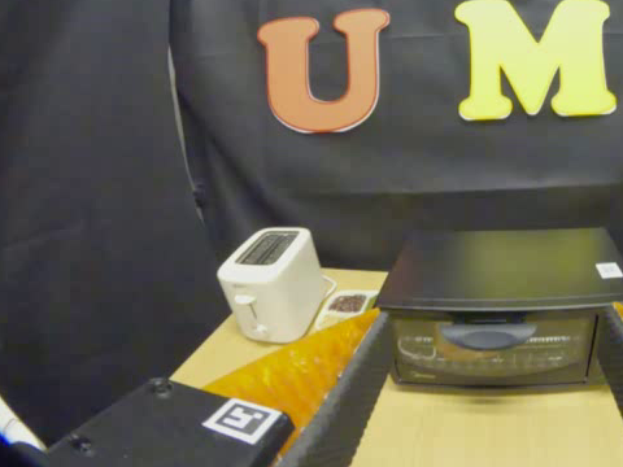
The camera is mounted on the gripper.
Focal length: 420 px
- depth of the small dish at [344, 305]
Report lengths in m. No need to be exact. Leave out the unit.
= 0.81
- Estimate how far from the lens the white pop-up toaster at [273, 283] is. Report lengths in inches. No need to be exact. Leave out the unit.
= 27
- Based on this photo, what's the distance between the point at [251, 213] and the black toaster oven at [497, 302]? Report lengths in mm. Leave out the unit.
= 777
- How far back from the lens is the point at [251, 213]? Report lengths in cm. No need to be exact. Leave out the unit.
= 111
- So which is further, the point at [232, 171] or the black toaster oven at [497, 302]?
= point at [232, 171]
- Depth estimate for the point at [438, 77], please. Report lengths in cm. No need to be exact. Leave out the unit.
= 80
